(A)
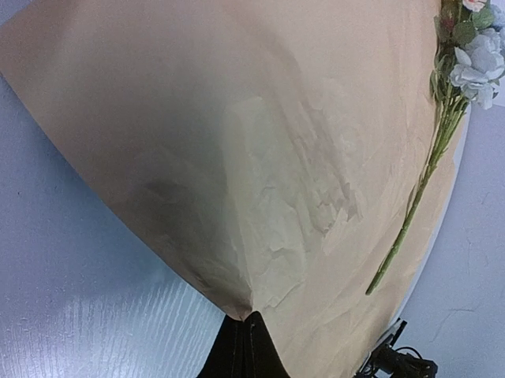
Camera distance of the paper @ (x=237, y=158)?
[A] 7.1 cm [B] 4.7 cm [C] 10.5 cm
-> [C]
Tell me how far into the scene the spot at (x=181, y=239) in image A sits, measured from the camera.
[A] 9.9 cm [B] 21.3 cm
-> [A]
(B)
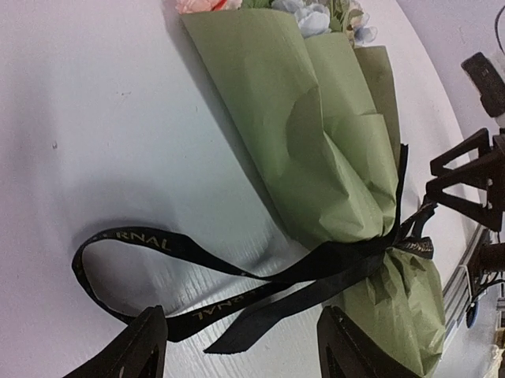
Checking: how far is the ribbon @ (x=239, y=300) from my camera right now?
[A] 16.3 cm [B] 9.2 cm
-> [A]
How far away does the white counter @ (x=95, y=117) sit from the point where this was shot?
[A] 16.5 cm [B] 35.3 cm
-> [A]
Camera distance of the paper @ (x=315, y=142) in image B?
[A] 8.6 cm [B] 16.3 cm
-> [B]
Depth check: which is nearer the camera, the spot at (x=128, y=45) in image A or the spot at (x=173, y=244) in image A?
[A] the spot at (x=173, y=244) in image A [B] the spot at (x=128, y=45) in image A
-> [B]
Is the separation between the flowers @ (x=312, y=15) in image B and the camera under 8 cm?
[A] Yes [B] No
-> [B]
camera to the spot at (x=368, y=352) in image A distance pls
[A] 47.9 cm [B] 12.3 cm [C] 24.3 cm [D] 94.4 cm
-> [A]
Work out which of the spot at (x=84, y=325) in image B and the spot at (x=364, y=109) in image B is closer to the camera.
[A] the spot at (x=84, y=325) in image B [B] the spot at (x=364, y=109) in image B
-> [A]
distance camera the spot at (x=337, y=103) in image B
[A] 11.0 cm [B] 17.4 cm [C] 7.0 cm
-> [B]
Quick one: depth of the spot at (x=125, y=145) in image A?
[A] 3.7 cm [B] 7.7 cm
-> [B]
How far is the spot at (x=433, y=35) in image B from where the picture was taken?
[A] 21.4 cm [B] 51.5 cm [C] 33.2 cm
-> [B]
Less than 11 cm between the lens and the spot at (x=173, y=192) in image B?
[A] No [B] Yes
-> [A]
